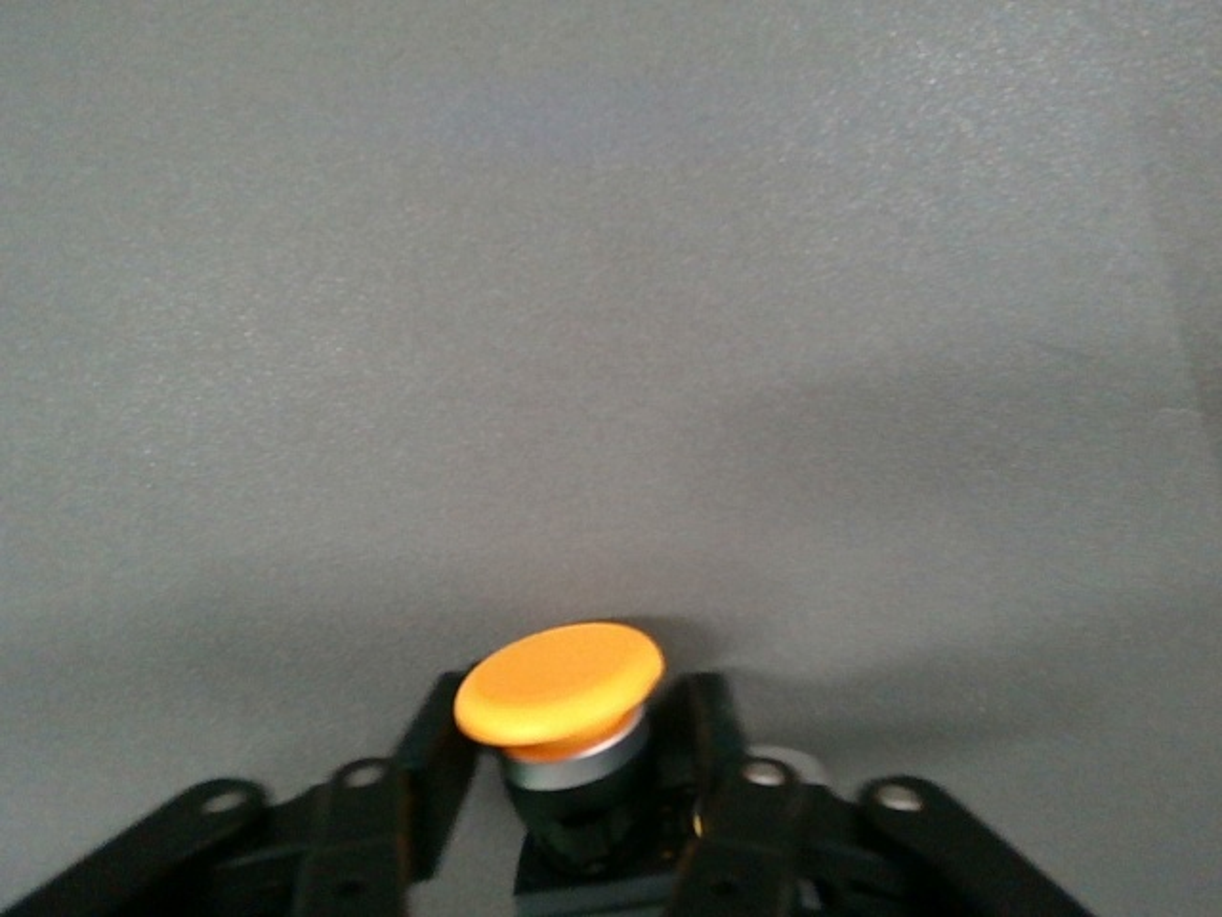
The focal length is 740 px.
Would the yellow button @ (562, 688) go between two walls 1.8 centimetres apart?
No.
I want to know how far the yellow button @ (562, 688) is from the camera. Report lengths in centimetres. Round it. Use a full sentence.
The range from the camera to the yellow button @ (562, 688) is 13 centimetres.
